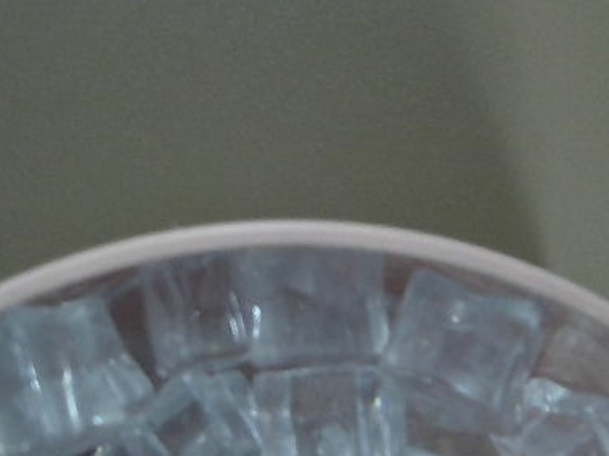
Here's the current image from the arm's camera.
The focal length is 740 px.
Along the camera's viewing axis, pixel column 363, row 291 is 17.4 cm out.
The camera sees pixel column 127, row 130 at a depth of 20.4 cm.
The distance from the camera to pixel column 121, row 421 is 16.1 cm.
The image puts pixel column 351, row 126 at a depth of 21.0 cm.
Of pixel column 408, row 191 and pixel column 163, row 349, the one in front from the camera's view is pixel column 163, row 349.
Going straight from pixel column 492, row 28 to pixel column 163, row 349 covers 12.6 cm.
The z-distance from the camera to pixel column 492, row 28 is 20.9 cm.
